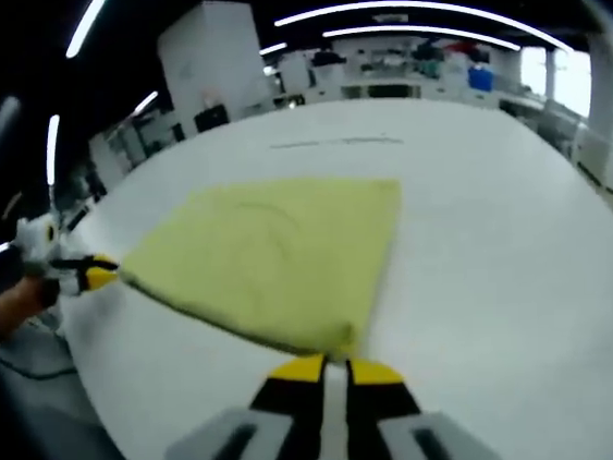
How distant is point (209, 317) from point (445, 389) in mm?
182

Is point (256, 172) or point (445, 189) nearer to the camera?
point (445, 189)

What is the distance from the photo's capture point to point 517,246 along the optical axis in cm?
13.5

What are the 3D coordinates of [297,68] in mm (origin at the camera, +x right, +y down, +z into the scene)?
(-139, -1720, 1995)

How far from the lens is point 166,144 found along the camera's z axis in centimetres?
406.3

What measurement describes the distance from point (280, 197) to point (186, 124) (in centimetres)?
313.8

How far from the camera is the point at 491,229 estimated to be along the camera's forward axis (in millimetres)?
160

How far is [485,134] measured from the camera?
1.052 ft

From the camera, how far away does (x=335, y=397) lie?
10.3cm

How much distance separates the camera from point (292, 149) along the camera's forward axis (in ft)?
1.404

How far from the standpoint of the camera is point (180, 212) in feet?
1.152

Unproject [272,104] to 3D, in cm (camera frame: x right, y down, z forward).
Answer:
(-43.2, -150.6, 243.5)

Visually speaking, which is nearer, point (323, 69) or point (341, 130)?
point (341, 130)

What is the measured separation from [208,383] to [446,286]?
18.5 centimetres

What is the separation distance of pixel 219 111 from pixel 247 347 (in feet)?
9.300

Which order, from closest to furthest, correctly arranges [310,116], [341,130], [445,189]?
[445,189] → [341,130] → [310,116]

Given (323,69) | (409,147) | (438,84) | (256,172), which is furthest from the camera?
(323,69)

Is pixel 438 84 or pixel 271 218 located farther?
pixel 438 84

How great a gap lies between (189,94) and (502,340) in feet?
10.896

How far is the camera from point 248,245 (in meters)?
0.228

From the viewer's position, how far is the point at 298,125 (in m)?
0.578

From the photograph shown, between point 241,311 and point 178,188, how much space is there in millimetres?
431

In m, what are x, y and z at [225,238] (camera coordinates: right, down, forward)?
(-0.092, 0.008, 0.250)
